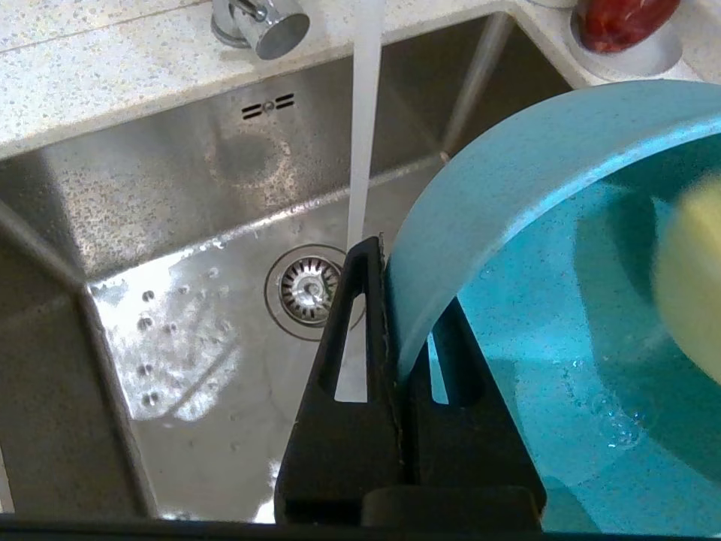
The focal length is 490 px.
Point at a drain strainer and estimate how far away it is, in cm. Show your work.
Location: (304, 273)
Edges: (287, 332), (312, 244)
Span in pixels = √((312 − 287)² + (332 − 244)²) = 91 px
Actual span ≈ 11.1 cm
Depth = focal length × actual span / span in pixels = 490 × 11.1 / 91 = 59.8 cm
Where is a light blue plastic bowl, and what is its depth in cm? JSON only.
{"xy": [618, 464], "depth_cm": 16.4}
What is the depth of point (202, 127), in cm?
42.8
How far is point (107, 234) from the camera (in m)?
0.49
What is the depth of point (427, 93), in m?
0.52
